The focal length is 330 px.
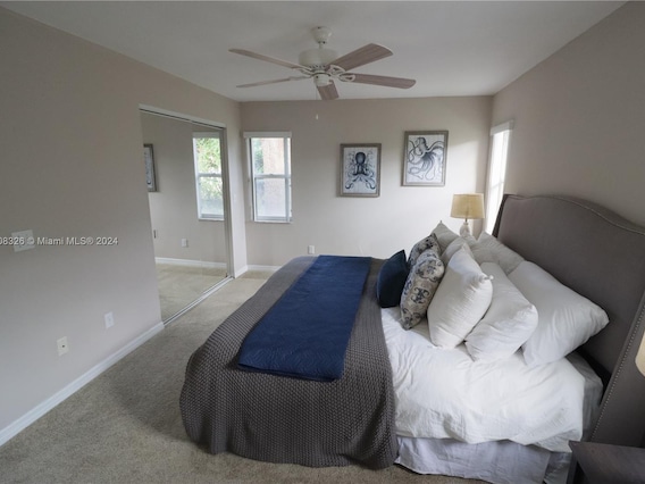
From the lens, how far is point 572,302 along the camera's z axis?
1.47 m

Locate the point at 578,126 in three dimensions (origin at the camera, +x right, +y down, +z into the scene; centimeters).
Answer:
(164, -74, 201)

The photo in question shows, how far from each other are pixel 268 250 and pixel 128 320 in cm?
226

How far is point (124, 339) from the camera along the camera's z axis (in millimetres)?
2771

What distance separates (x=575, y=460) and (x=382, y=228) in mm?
3376

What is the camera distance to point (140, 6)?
1872 mm

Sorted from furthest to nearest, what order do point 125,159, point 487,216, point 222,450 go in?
point 487,216
point 125,159
point 222,450

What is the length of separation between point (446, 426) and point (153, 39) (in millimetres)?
2986

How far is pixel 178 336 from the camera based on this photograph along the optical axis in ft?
10.00

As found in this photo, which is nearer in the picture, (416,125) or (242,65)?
(242,65)

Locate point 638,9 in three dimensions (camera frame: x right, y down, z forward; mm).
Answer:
(1581, -1159, 1557)

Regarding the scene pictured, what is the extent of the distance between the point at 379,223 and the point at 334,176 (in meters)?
0.88

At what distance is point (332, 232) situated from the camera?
4.56 meters

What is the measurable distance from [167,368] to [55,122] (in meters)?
1.85

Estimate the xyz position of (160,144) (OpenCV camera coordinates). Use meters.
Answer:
(-1.54, -0.93, 3.19)

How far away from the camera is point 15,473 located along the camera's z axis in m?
1.73

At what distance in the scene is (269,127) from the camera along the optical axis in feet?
14.6

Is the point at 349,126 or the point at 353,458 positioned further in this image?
the point at 349,126

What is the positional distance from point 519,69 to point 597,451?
9.78 feet

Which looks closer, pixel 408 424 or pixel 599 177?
pixel 408 424

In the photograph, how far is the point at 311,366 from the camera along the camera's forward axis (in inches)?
61.8

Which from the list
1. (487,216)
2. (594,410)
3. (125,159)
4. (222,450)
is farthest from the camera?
(487,216)

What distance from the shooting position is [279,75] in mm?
3097
